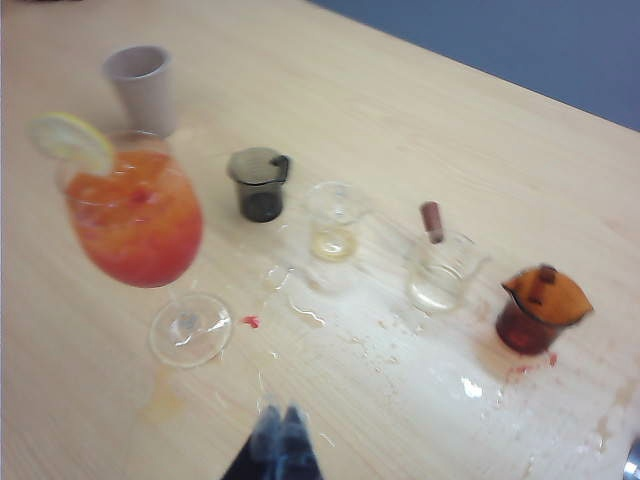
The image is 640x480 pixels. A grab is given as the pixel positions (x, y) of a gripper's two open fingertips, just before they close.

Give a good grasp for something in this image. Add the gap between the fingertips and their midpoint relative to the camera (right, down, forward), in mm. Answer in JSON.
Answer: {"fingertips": [[409, 238], [446, 237]], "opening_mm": 38, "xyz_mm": [106, 0, 472]}

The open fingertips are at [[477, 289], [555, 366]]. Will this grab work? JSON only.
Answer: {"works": true}

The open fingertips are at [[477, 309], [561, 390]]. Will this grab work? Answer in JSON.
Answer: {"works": false, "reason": "slips"}

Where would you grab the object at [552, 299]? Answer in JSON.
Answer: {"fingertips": [[506, 276], [573, 355]]}

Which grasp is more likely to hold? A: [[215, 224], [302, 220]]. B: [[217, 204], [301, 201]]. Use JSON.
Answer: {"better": "B", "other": "misses"}

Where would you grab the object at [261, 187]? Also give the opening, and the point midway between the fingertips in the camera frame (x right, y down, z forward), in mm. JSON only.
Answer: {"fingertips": [[223, 190], [299, 181]], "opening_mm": 83, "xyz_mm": [-70, -57, 495]}

